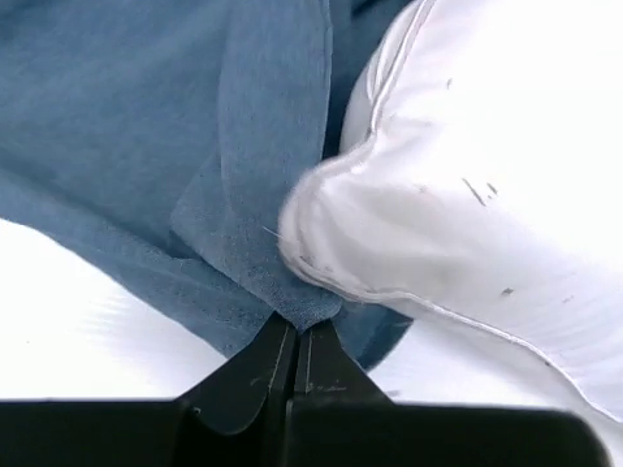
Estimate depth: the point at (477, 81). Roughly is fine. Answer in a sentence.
The point at (477, 81) sits about 204 millimeters away.
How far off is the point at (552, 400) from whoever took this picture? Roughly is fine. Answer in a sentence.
The point at (552, 400) sits about 323 millimeters away.
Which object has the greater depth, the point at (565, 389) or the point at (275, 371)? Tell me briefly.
The point at (565, 389), by depth.
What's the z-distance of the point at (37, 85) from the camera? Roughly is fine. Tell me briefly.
237 millimeters.
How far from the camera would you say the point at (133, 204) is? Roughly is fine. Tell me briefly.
About 237 millimeters.
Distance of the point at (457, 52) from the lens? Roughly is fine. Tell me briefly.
205 millimeters.
